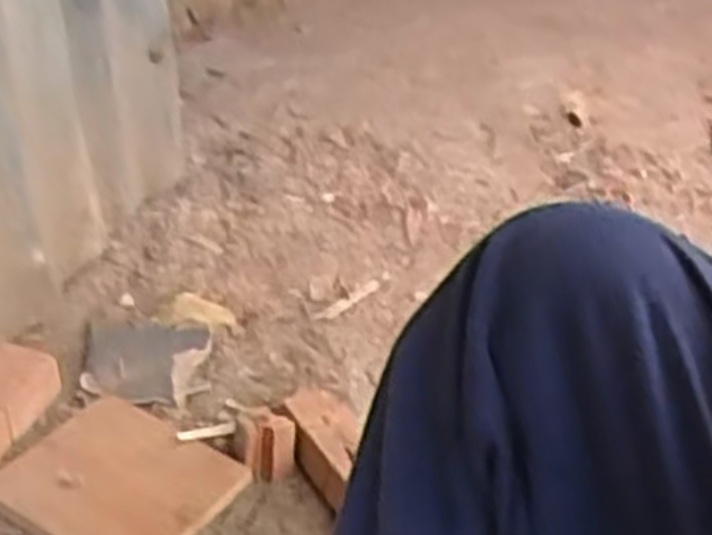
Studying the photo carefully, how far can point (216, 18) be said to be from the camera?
5.005ft

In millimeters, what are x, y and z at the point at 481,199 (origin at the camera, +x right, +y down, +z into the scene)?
(125, -68, 1146)

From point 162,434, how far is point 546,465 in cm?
49.8

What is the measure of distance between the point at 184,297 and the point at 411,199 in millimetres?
280

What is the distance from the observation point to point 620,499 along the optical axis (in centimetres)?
35.7

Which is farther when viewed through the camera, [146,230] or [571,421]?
[146,230]

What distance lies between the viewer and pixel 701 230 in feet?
3.79

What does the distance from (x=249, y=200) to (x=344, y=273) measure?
0.14m

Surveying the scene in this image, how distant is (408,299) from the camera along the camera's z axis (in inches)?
39.69

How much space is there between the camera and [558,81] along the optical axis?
1.40 m

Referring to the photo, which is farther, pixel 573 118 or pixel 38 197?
pixel 573 118

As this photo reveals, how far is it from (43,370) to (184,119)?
551 millimetres

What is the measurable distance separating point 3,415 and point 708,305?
0.54 metres

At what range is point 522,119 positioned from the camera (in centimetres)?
131.4

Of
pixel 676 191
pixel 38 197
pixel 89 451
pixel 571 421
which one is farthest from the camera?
pixel 676 191

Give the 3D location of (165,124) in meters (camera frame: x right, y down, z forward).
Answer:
(-0.179, -0.134, 1.070)

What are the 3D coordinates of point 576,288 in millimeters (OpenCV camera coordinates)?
(75, 7, 387)

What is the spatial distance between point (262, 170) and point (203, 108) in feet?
0.68

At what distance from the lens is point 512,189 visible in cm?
117.8

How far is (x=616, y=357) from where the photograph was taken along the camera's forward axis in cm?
37.0

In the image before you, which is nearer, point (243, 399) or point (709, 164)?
point (243, 399)

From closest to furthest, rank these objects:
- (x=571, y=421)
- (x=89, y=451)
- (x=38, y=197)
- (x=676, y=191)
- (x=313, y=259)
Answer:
(x=571, y=421) → (x=89, y=451) → (x=38, y=197) → (x=313, y=259) → (x=676, y=191)

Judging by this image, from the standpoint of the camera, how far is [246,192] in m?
1.11
